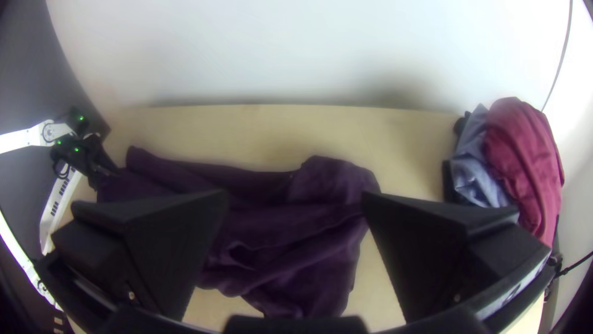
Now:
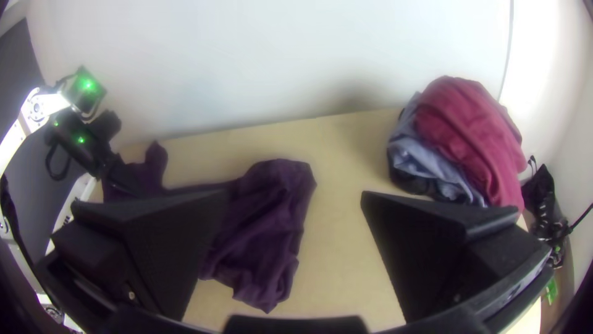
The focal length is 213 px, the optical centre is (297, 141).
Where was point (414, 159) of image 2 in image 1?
[477, 186]
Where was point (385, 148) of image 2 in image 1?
[441, 162]
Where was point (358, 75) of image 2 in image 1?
[411, 67]
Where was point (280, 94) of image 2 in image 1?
[319, 71]
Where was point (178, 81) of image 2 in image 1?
[200, 41]
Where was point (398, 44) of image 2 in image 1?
[459, 44]
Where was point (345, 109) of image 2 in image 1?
[388, 101]
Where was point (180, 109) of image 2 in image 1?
[198, 73]
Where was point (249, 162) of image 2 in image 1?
[280, 150]
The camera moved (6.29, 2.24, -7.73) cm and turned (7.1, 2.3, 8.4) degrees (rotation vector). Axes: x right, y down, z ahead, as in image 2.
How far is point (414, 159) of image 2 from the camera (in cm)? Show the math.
Match in image 1: (477, 186)
Lens distortion: too large to triangulate
Depth ≈ 27.7 cm
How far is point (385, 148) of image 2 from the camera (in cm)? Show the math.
Match in image 1: (441, 162)
Lens distortion: too large to triangulate
Depth ≈ 38.0 cm
